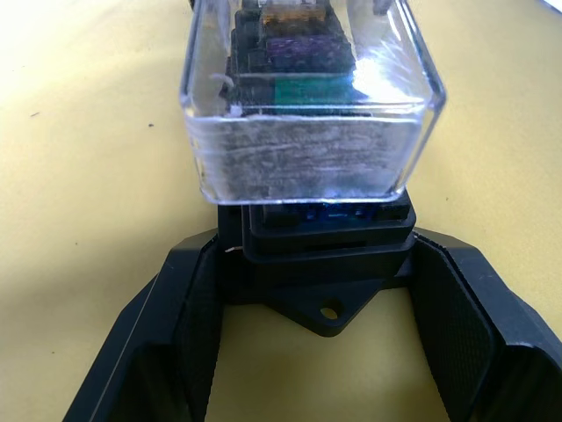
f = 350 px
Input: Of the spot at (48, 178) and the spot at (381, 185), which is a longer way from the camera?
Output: the spot at (48, 178)
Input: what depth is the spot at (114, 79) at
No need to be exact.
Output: 6 inches
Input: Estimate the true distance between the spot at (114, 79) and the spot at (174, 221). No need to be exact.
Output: 3 inches
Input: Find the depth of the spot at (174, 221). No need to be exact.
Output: 4 inches
